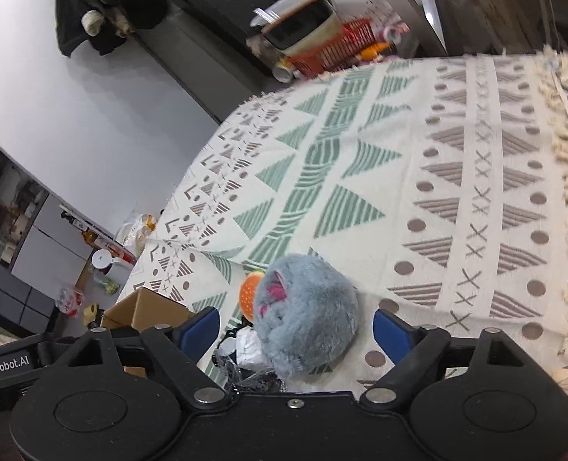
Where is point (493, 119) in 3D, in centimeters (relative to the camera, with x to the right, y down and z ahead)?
(24.0, -13.1, 25.6)

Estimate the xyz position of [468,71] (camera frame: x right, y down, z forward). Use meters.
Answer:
(0.258, -0.231, 0.310)

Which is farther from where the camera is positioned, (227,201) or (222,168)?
(222,168)

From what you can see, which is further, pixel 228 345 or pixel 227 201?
pixel 227 201

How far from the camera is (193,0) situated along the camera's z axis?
1.834 feet

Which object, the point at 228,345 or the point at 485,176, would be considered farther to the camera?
the point at 228,345

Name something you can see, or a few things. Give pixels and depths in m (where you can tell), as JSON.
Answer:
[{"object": "grey plush toy", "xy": [307, 315], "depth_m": 0.203}, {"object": "burger plush", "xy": [248, 296]}]

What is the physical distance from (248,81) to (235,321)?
67.4 cm

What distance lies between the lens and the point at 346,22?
51.2cm

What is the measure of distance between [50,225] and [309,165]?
2.534 meters

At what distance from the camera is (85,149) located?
117.7cm

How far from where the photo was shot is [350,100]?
442 mm

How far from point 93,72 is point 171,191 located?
82.9 centimetres

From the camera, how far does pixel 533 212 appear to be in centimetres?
19.1

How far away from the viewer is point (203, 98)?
1.568 m

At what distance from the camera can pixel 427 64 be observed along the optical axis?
366 mm

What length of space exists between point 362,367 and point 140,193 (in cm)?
150.0

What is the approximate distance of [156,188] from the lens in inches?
58.80
